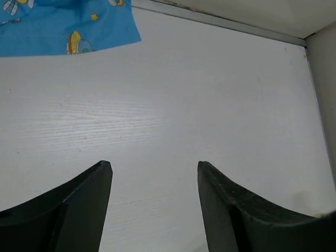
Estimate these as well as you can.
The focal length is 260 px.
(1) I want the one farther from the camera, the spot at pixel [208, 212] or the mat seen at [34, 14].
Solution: mat seen at [34, 14]
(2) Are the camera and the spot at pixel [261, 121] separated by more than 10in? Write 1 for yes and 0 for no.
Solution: 1
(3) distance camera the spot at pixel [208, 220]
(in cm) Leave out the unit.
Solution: 11.8
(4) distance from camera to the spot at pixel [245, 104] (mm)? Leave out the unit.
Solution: 591
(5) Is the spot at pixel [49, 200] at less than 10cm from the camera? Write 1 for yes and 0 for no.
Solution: 1
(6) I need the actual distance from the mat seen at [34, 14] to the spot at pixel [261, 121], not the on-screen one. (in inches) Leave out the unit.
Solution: 19.5
